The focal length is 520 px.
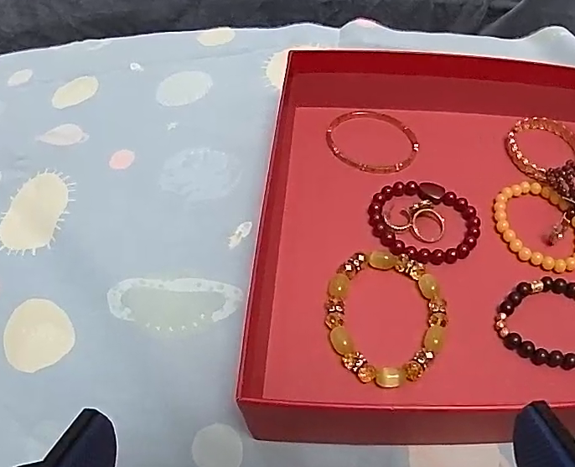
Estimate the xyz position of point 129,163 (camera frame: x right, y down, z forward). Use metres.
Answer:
(-0.108, -0.048, 0.340)

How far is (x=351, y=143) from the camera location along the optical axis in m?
0.33

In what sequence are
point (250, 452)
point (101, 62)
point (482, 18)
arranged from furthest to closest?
point (482, 18) → point (101, 62) → point (250, 452)

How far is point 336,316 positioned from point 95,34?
0.81 metres

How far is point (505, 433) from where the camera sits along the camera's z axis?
19.3cm

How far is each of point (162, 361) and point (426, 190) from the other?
0.584ft

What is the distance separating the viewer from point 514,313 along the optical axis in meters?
0.25

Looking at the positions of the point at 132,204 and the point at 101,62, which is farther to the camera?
the point at 101,62

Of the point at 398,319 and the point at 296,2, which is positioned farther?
the point at 296,2

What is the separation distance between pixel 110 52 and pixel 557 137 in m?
0.39

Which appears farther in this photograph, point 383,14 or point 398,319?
point 383,14

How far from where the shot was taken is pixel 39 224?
1.018 ft

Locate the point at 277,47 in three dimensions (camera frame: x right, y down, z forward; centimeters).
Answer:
(-1.0, -15.8, 41.8)

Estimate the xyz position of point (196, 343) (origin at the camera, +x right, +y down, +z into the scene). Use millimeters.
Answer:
(-46, 54, 251)

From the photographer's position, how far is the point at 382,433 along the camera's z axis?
197 mm

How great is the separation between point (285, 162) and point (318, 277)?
7.7 centimetres

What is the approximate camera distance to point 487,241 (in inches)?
10.95

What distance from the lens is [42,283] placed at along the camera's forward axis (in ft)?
0.92

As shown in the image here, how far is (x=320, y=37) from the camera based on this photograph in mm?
422

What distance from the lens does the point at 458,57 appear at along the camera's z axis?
0.32m

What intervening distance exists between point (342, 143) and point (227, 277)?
12.3cm

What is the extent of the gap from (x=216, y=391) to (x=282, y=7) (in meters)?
0.72

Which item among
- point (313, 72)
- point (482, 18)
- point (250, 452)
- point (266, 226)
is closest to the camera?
point (250, 452)
